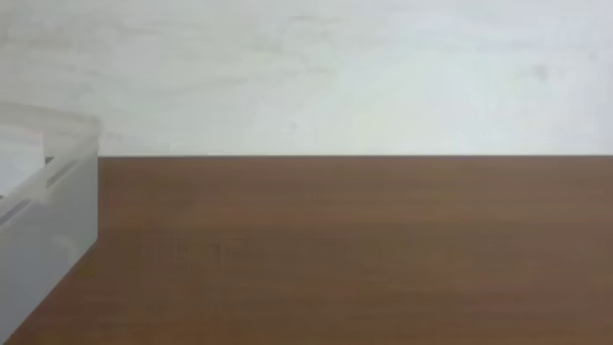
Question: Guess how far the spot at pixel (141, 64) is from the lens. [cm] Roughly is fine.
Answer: 58 cm.

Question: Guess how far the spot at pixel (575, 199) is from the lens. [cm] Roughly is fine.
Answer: 61 cm.

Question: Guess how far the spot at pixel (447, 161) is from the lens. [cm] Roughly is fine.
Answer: 67 cm.

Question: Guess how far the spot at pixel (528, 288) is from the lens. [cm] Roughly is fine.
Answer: 46 cm.

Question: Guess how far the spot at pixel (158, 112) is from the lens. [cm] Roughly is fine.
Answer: 60 cm.

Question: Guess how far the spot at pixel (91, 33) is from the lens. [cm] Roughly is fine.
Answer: 55 cm.

